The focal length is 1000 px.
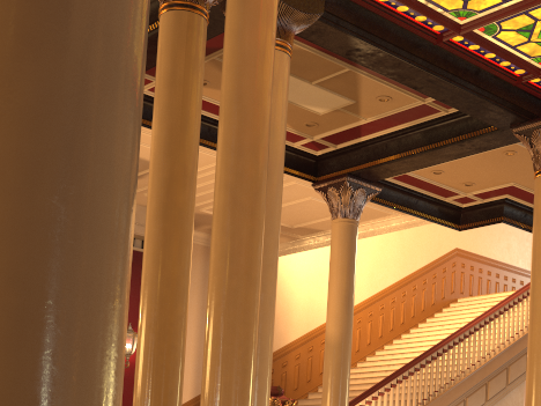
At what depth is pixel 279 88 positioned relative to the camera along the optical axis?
8.32 metres

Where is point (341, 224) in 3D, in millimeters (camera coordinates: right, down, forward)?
(910, 285, 13153)

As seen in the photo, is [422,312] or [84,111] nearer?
[84,111]

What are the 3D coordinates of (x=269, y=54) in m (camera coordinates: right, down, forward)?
(-0.01, -0.96, 7.18)

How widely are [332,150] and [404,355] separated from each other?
24.3 feet

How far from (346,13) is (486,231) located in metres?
14.9

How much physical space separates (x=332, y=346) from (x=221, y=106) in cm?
622

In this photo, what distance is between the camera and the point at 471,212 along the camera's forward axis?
1512 cm

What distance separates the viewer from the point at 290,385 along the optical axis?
18753 mm

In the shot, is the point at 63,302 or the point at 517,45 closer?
the point at 63,302

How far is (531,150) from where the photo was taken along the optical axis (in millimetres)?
10999

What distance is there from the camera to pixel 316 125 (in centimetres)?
1237

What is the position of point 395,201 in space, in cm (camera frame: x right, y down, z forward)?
(176, -1, 1441)

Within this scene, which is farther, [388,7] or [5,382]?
[388,7]

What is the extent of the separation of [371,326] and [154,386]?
44.9 feet

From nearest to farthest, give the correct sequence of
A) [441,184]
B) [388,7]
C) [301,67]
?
[388,7] < [301,67] < [441,184]

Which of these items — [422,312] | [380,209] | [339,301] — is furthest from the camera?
[422,312]

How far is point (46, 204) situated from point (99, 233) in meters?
0.09

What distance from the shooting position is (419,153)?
12207mm

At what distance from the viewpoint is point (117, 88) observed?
1508 millimetres

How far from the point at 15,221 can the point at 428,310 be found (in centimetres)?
2073

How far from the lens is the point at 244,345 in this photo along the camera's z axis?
21.6 ft

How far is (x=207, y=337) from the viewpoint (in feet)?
21.8
